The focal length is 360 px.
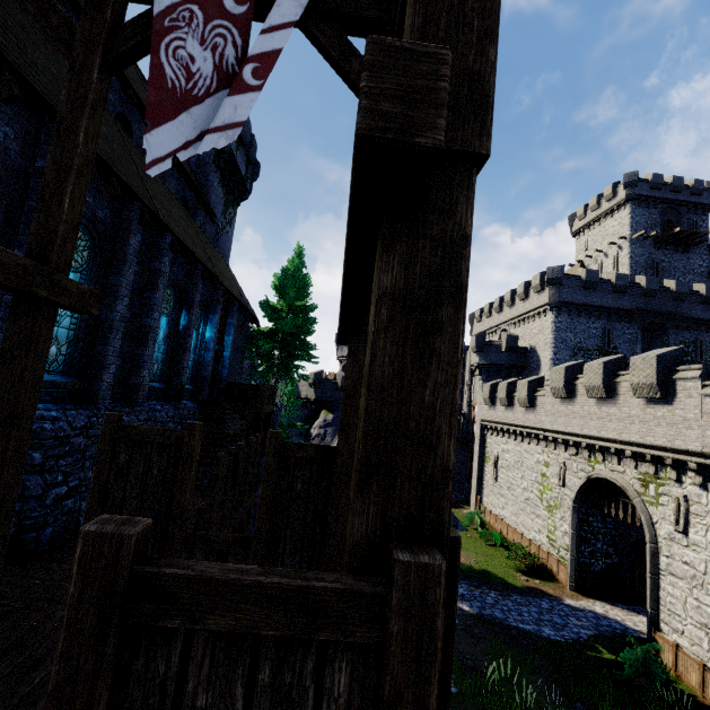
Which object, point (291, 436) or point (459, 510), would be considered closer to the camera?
point (291, 436)

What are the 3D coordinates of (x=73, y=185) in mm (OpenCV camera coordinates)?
(-3335, -2007, 4250)

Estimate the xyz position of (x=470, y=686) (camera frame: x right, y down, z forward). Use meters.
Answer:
(3.35, 9.66, 10.58)

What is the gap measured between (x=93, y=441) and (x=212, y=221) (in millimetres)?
18118

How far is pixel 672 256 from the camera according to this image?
42567 mm

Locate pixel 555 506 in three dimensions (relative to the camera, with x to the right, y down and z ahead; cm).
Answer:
(1213, 914, 2195)

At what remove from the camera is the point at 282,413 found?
3915 centimetres

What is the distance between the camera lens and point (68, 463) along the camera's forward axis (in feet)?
27.4

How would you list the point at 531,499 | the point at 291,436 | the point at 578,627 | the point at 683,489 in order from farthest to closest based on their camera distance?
the point at 531,499, the point at 291,436, the point at 578,627, the point at 683,489

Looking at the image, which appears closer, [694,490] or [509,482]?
[694,490]

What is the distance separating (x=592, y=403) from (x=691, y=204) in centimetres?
4154

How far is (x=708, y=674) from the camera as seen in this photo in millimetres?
12646

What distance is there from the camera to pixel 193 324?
600 inches

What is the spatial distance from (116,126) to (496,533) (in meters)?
30.2

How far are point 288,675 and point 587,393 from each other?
2192 cm

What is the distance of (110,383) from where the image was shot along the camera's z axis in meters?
10.00

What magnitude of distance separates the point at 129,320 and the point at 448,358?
12.5m

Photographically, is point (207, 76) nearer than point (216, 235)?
Yes

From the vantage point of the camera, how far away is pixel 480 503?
31786 millimetres

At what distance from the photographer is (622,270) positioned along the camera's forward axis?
43.1 meters

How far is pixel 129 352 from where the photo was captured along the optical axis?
11.5m

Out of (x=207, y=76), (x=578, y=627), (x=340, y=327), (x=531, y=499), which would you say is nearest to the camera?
(x=340, y=327)

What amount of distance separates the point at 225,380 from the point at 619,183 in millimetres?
52484
